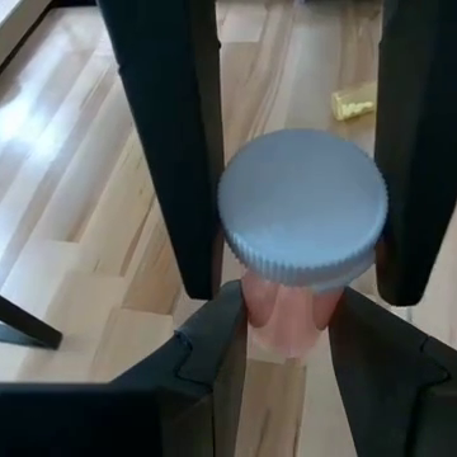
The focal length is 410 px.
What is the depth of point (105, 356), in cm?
24.8
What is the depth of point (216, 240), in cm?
7.6
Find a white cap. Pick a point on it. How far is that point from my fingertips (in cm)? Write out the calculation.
Where the fingertips would meet: pixel (294, 303), depth ≈ 11.0 cm
White cap: pixel (302, 203), depth ≈ 6.6 cm
Forward = object depth − fingertip depth = 6.6 − 11.0 = -4.4 cm
Right of the fingertips ≈ -0.3 cm
Down from the fingertips ≈ -2.4 cm
Distance = √(forward² + right² + down²) = √((-4.4)² + (-0.3)² + (-2.4)²) = 5.0 cm
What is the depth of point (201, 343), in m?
0.071
